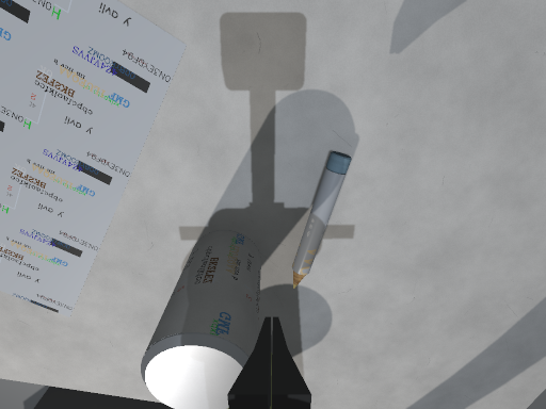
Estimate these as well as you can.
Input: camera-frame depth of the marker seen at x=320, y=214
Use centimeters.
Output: 23.6
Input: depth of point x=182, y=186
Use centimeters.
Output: 24.4
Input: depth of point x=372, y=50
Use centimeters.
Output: 20.3
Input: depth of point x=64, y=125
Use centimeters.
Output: 22.2
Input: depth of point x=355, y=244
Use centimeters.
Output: 26.8
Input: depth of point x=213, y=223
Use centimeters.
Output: 25.8
